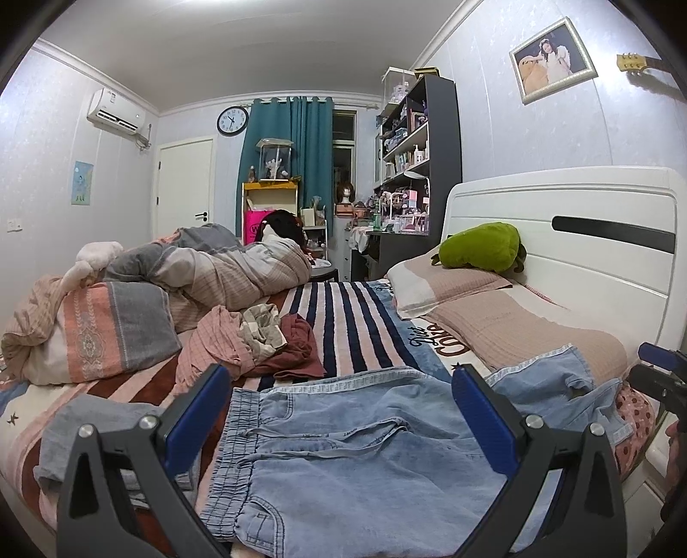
Quick one: depth of the striped bed blanket at pixel (344, 322)? Answer in a sentence.
As far as I can tell, the striped bed blanket at pixel (344, 322) is 91.0 centimeters from the camera.

Quick one: depth of the bunched duvet at pixel (215, 266)? Answer in a sentence.
As far as I can tell, the bunched duvet at pixel (215, 266) is 81.6 centimeters from the camera.

Quick one: depth of the green plush at pixel (481, 247)? Answer in a sentence.
As far as I can tell, the green plush at pixel (481, 247) is 91.7 centimeters from the camera.

Quick one: depth of the spot at pixel (199, 91)? Answer in a sentence.
As far as I can tell, the spot at pixel (199, 91) is 220.9 centimeters from the camera.

Quick one: depth of the spot at pixel (211, 380)? Answer in a sentence.
As far as I can tell, the spot at pixel (211, 380) is 9.4 centimeters from the camera.

